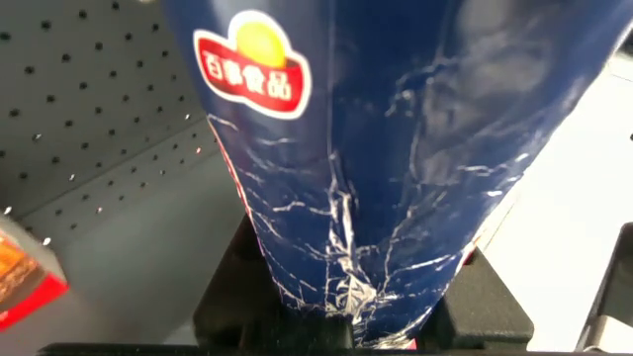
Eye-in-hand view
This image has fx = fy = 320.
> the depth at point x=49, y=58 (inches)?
9.1 inches
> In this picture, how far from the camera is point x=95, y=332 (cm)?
26.3 centimeters
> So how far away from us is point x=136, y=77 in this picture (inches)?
11.3 inches
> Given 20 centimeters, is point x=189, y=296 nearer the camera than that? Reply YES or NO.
NO
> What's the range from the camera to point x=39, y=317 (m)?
0.266 meters
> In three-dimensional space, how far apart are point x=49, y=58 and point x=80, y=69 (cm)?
2.1 centimeters
